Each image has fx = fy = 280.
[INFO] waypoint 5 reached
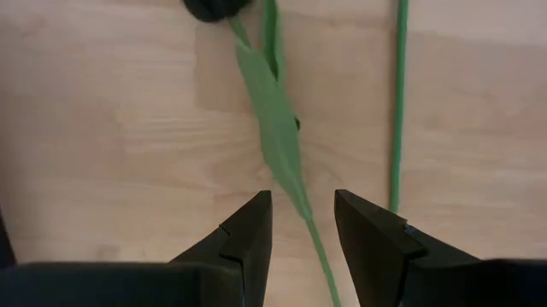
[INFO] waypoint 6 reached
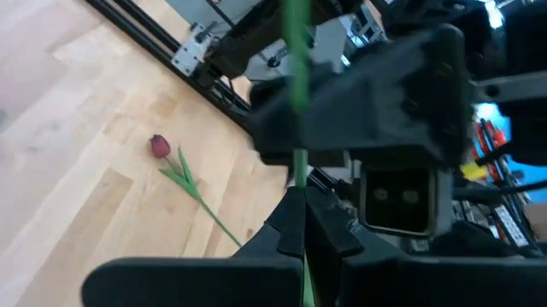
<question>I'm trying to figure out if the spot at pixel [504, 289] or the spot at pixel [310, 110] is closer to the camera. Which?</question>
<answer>the spot at pixel [504, 289]</answer>
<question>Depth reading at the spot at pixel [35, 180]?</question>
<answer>0.403 m</answer>
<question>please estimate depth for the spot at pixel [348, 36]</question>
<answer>1.685 m</answer>
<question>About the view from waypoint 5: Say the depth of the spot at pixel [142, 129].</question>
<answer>0.151 m</answer>
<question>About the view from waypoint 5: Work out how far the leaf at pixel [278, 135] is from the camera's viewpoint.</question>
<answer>0.146 m</answer>
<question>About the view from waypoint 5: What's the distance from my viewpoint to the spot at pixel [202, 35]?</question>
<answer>0.131 m</answer>
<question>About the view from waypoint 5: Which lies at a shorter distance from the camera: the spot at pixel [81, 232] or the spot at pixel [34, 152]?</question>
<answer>the spot at pixel [34, 152]</answer>
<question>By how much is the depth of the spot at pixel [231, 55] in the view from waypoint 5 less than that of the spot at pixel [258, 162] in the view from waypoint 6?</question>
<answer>0.655 m</answer>
